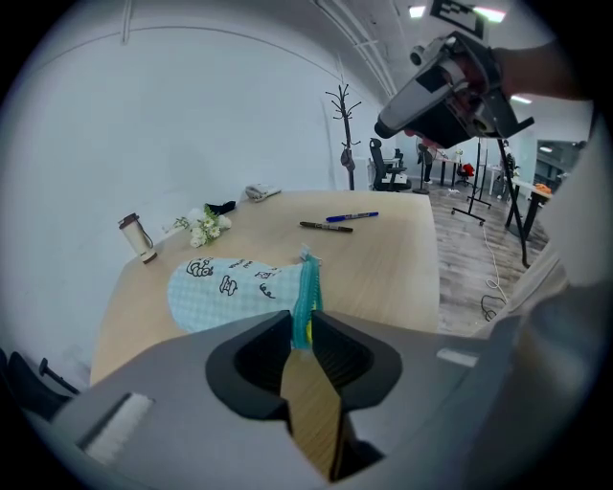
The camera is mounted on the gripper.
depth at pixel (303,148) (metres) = 1.257
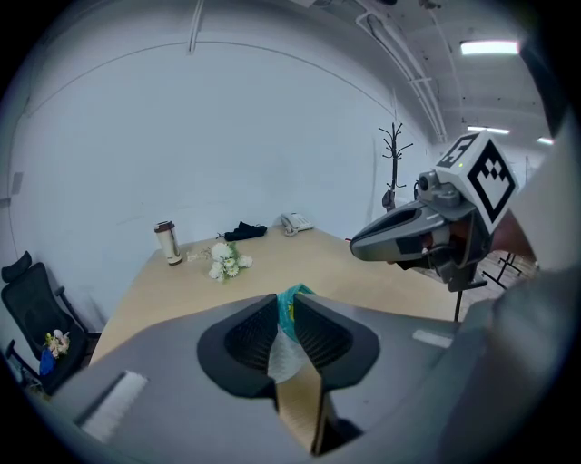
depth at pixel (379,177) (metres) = 1.499
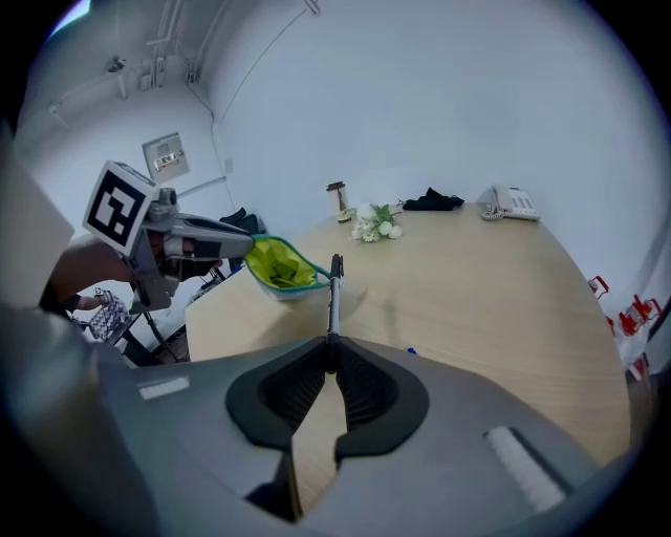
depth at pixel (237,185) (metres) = 1.723
